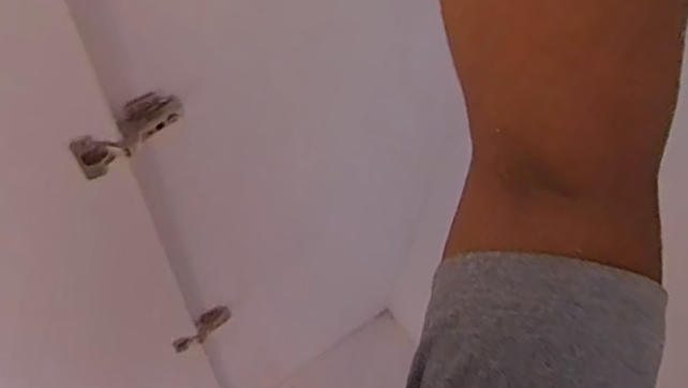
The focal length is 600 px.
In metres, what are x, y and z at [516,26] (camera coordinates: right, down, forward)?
(0.064, -0.063, 0.224)

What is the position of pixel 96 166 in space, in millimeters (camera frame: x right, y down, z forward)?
(-237, -26, 576)

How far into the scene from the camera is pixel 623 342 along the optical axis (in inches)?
8.74

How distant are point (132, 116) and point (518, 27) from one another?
45.0cm

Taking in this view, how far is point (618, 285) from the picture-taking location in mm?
219

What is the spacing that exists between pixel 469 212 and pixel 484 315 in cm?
4.9

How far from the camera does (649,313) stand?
0.22 metres

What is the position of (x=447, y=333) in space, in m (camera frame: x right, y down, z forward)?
(0.042, 0.056, 0.241)

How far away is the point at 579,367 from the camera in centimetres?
21.8

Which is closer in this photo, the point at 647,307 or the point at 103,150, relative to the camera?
the point at 647,307

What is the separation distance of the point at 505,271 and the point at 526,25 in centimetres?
9.2

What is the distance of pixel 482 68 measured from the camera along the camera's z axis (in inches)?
9.46

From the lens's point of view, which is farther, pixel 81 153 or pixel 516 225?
pixel 81 153

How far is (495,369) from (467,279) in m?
0.04

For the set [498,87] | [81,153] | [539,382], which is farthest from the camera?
[81,153]

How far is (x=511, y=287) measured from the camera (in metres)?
0.23

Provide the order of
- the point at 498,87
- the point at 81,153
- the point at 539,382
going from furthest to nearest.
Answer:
1. the point at 81,153
2. the point at 498,87
3. the point at 539,382

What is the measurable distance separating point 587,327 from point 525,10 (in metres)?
0.12

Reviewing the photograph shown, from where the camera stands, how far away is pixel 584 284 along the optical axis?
21.9 centimetres

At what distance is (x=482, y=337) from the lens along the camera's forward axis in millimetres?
228

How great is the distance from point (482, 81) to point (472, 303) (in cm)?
8.9

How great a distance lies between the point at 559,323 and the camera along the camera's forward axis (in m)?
0.22

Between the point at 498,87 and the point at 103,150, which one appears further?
the point at 103,150
